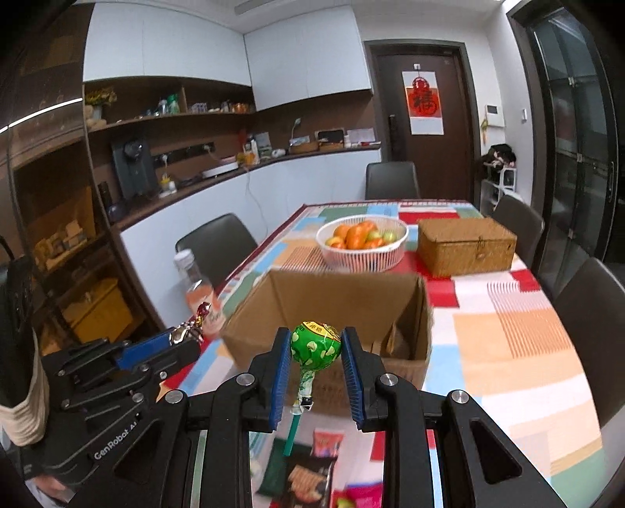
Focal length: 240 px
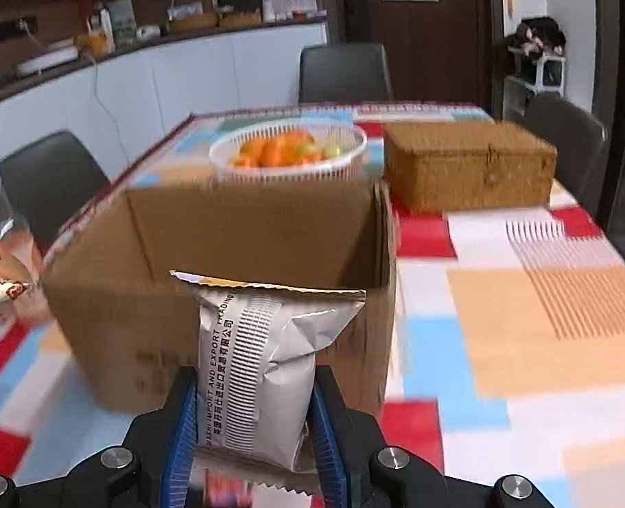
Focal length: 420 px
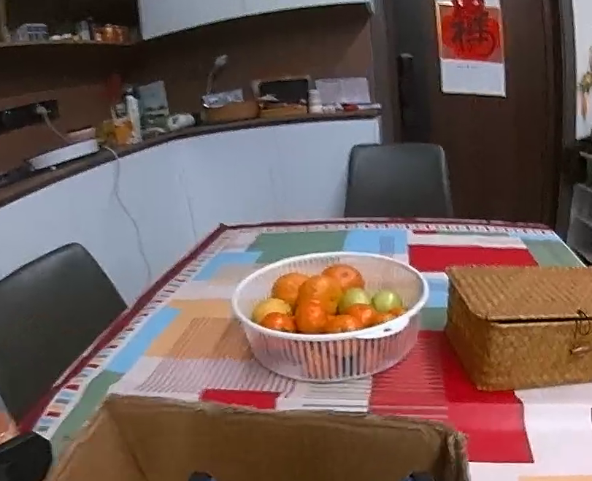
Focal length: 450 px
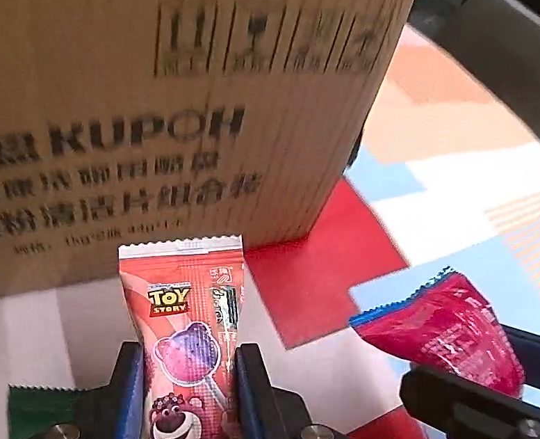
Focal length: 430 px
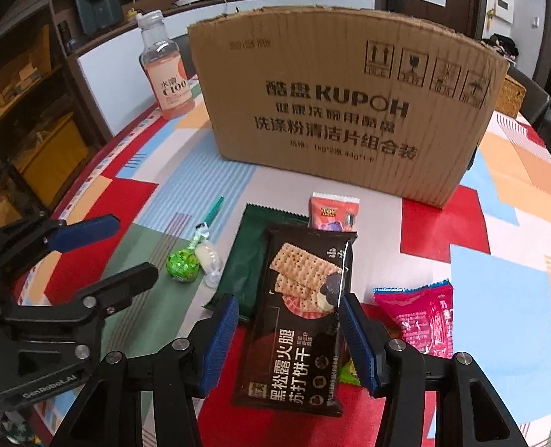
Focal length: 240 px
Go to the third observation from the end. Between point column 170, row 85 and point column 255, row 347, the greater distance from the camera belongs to point column 170, row 85.
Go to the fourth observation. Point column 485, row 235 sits 296 millimetres from the camera.
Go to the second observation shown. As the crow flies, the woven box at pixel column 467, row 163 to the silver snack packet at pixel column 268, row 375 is 535 millimetres.
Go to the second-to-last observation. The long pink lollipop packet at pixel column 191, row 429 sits 104 millimetres from the camera.
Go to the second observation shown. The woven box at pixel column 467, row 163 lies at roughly 553 millimetres from the camera.
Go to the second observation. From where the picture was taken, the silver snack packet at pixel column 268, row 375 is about 93 millimetres away.
